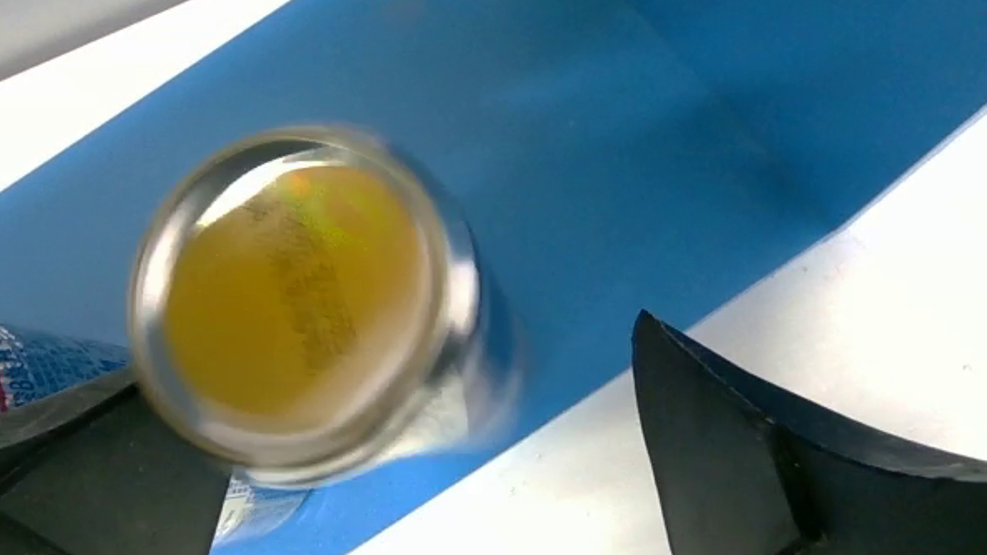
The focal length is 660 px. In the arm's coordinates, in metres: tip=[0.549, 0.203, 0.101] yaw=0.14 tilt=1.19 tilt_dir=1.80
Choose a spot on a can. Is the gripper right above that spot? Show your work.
Can: pixel (319, 316)
Spot straight below the gripper: (498, 370)
Error right in the image ≈ -0.002 m
Error up in the image ≈ -0.009 m (measured in the arm's xy plane; from this camera angle, the point appears above the landing spot)
Image right, in the arm's axes = (cos(yaw), sin(yaw)) = (cos(0.14), sin(0.14)) = (0.990, 0.140)
Image up, in the arm's axes = (-sin(yaw), cos(yaw)) = (-0.140, 0.990)
Move = error right * image right + error up * image up = -0.002 * (0.990, 0.140) + (-0.009) * (-0.140, 0.990) = (-0.001, -0.009) m
New position = tip + move = (0.549, 0.203) + (-0.001, -0.009) = (0.548, 0.194) m
Length of the move = sqrt((-0.001)^2 + (-0.009)^2) = 0.009 m
Lined up (within 0.02 m)? 0.009 < 0.02, so yes
